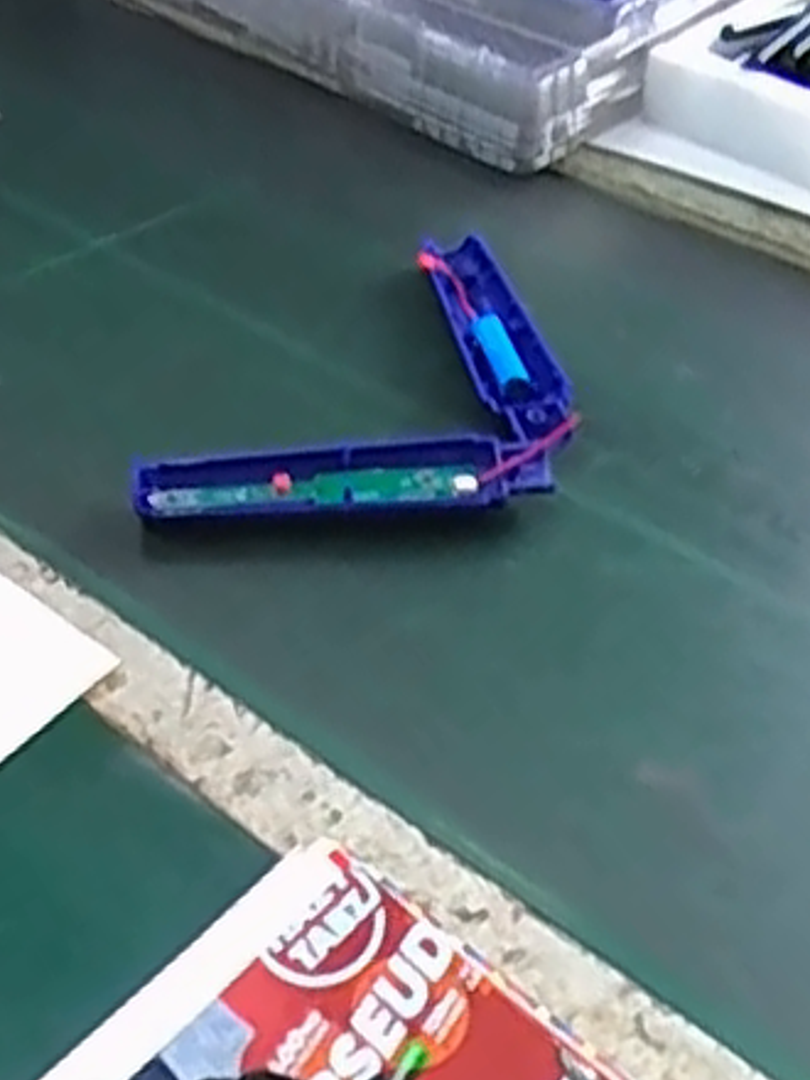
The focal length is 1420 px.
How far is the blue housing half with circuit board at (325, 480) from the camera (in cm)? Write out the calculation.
Endpoints: (132, 501), (551, 467)
Actual span ≈ 17.6 cm
Span in pixels = sqrt((551 - 132)^2 + (501 - 467)^2) = 420 px
Distance from the camera = focal length * actual span / span in pixels = 1420 * 17.6 / 420 = 59.5 cm
